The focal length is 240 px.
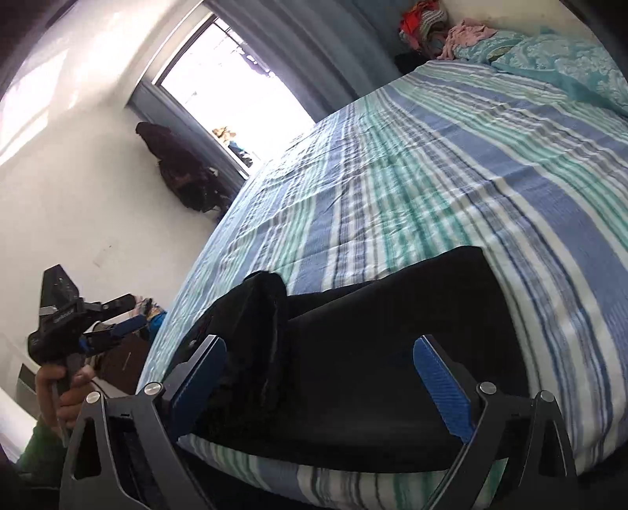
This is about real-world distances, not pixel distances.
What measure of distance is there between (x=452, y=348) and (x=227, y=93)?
3445mm

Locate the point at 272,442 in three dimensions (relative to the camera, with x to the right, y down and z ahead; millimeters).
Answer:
(-39, 152, 171)

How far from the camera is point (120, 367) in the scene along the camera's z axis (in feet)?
3.240

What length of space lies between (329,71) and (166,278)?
243.2cm

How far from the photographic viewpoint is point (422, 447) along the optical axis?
11.0 cm

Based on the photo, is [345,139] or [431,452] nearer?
[431,452]

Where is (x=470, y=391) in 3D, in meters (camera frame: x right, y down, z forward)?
(0.051, 0.041, 0.061)

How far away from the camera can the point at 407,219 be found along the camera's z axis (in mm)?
292

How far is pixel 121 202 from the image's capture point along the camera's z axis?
164.5 centimetres

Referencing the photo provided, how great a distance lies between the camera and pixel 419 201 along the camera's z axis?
0.987ft

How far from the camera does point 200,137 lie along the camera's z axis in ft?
7.347

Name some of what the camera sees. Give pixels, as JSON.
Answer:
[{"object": "window", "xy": [232, 102]}]

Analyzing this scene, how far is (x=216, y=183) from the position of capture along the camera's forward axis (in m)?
2.309

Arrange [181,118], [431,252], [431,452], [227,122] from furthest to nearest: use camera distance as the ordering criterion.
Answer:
[227,122] → [181,118] → [431,252] → [431,452]

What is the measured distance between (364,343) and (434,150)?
381 millimetres

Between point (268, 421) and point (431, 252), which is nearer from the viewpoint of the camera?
point (268, 421)

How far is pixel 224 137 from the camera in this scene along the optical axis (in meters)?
2.662

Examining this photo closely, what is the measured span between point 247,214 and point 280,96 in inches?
94.48
